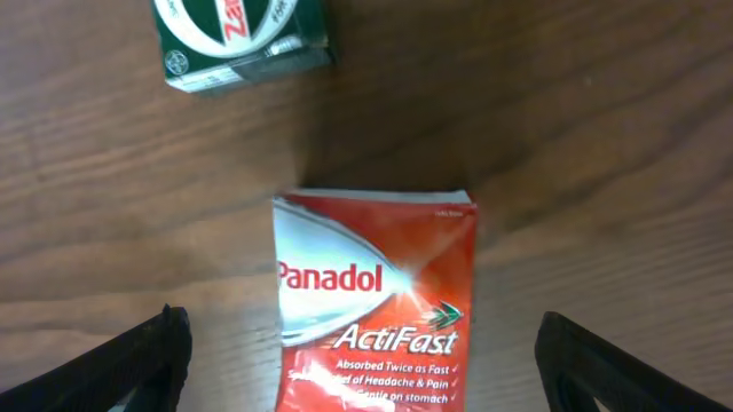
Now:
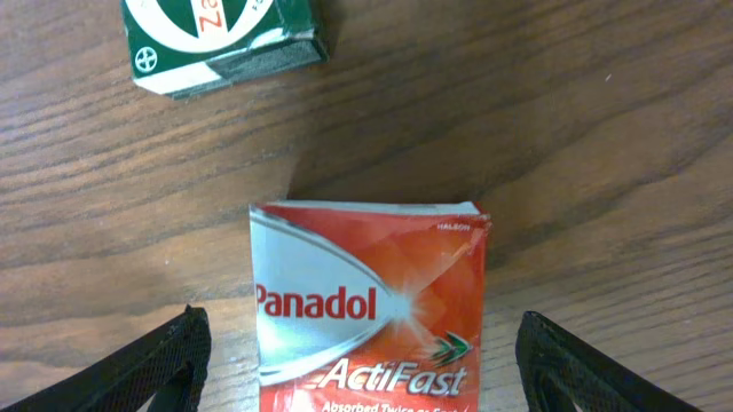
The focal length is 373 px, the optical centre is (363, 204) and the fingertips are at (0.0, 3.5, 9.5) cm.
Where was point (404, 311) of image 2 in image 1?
[406, 284]
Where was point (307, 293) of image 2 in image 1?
[323, 269]
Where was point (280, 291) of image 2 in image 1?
[300, 267]
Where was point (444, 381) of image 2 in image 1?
[439, 342]
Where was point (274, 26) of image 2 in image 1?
[292, 36]
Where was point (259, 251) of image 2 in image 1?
[281, 233]
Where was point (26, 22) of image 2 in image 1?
[61, 23]
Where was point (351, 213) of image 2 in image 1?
[361, 201]
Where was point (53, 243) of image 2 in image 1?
[89, 225]
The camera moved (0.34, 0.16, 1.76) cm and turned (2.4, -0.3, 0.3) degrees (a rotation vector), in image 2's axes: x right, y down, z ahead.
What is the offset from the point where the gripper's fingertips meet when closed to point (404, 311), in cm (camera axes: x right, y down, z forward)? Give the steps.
In image 1: (406, 284)
Lens distortion: small
Without the rotation = (406, 284) rotated by (-2.4, 0.3, -0.3) degrees = (409, 300)
Parallax in y = 300 - 311 = -11 px
Pixels from centre = 300 - 204 = 96 px
Depth = (focal length · move down - pixels from centre · move ahead) / parallax = (373 · 0.16 - 96 · 1.76) / (-11) = (59.68 - 168.96) / (-11) = -109.28 / (-11) = 9.9 cm
Right of the camera = (x - centre x) · depth / focal length = (404 - 363) · 9.9 / 373 = 1.1 cm
Down from the camera = (y - centre y) · depth / focal length = (311 - 204) · 9.9 / 373 = 2.8 cm
From the fingertips = (right, down, depth) - fingertips = (1.1, 2.8, 9.9) - (0.0, 3.5, 9.5) = (1.1, -0.7, 0.4) cm
Would the fingertips close on that exact spot? maybe
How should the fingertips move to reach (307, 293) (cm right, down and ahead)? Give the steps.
In image 1: (323, 269)
Lens distortion: small
Without the rotation = (323, 269) rotated by (-2.4, 0.3, -0.3) degrees = (325, 285)
Parallax in x = 325 - 307 = 18 px
Pixels from centre = 325 - 363 = -38 px
Depth = (focal length · move right - pixels from centre · move ahead) / parallax = (373 · 0.34 - (-38) · 1.76) / 18 = (126.82 - (-66.88)) / 18 = 193.7 / 18 = 10.8 cm
Right of the camera = (x - centre x) · depth / focal length = (307 - 363) · 10.8 / 373 = -1.6 cm
Down from the camera = (y - centre y) · depth / focal length = (293 - 204) · 10.8 / 373 = 2.6 cm
From the fingertips = (right, down, depth) - fingertips = (-1.6, 2.6, 10.8) - (0.0, 3.5, 9.5) = (-1.6, -0.9, 1.3) cm
Would the fingertips close on that exact spot? no
